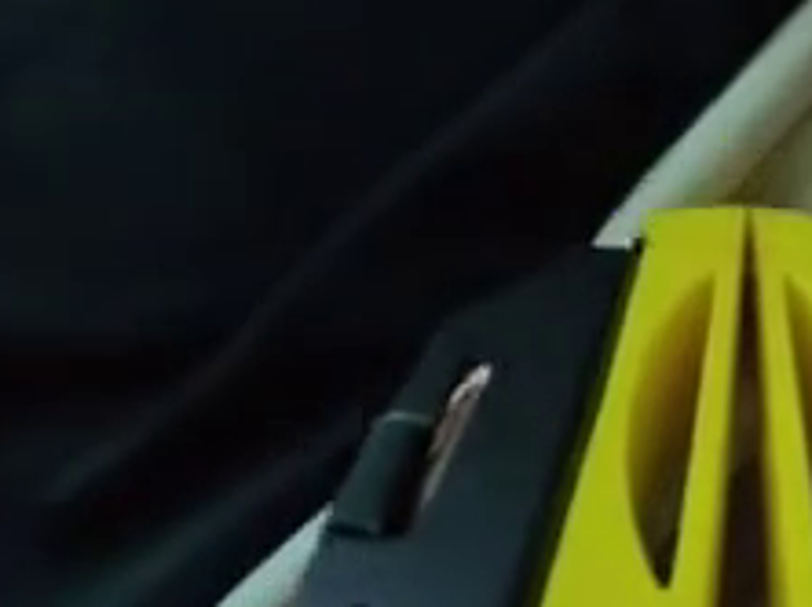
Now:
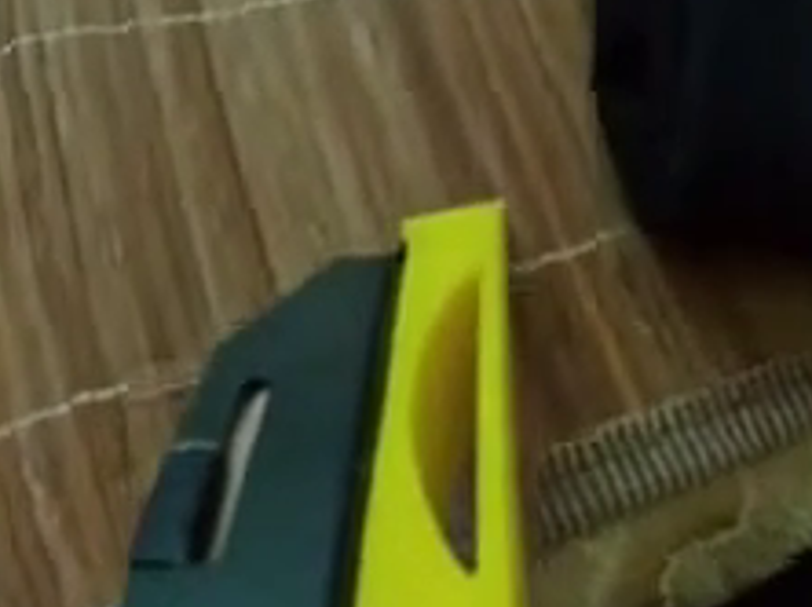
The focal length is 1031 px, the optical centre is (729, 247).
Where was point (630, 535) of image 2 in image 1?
out of view
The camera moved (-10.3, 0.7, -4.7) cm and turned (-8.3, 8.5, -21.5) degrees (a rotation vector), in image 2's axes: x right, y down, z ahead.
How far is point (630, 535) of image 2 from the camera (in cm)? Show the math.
Same point in image 1: out of view, so can't triangulate
Estimated depth ≈ 19.8 cm
